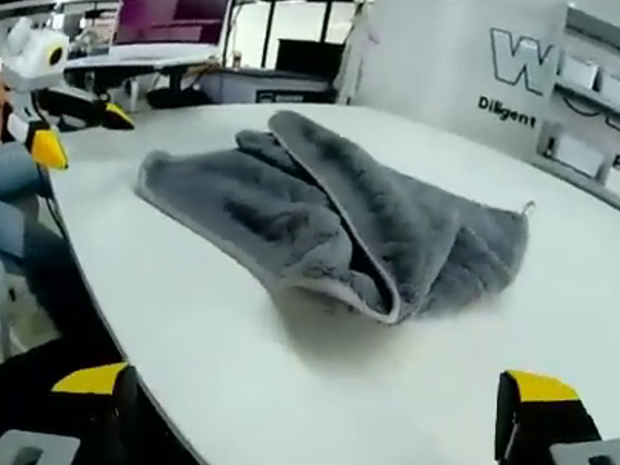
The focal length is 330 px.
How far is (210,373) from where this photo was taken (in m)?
0.14

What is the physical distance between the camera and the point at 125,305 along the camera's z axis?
16.6 cm

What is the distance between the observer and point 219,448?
0.11 metres

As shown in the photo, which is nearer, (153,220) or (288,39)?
(153,220)

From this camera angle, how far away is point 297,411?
131 millimetres

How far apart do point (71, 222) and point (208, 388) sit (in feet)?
0.65

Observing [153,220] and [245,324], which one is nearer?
[245,324]

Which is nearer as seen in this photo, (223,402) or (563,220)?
(223,402)

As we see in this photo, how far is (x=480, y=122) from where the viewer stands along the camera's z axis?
7.839 ft

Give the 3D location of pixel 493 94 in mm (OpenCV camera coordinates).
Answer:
(1534, -1145, 2235)

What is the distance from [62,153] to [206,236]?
0.530 feet

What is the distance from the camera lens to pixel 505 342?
0.608 ft

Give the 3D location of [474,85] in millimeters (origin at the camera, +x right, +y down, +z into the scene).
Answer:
(1402, -1243, 2309)

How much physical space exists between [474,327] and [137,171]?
36.9cm

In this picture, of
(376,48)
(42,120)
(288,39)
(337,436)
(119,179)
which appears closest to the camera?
(337,436)

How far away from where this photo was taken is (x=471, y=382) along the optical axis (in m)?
0.15

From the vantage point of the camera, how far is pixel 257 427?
121mm

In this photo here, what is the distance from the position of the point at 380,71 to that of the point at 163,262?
290.4cm

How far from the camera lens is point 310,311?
0.19 m

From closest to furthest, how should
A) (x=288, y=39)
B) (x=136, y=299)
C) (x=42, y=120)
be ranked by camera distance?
1. (x=136, y=299)
2. (x=42, y=120)
3. (x=288, y=39)

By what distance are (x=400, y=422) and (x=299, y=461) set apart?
0.05 metres

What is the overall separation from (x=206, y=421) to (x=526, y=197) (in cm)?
62.7

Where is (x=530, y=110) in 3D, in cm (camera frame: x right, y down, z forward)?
(179.7, -98.8, 207.4)
